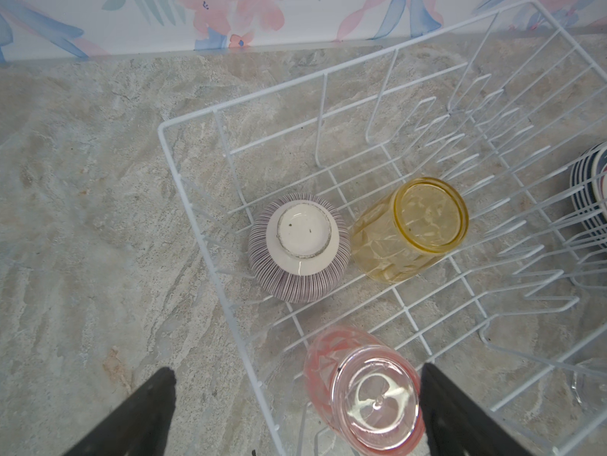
Of pixel (102, 211) and pixel (48, 416), which has the smaller depth?
A: pixel (102, 211)
B: pixel (48, 416)
B
Not the pixel distance, the real one: how far is pixel (48, 416) from pixel (321, 247)?
A: 5 inches
B: 12 inches
C: 8 inches
B
Camera-to-pixel (135, 423) range?
A: 6 inches
B: 3 inches
B
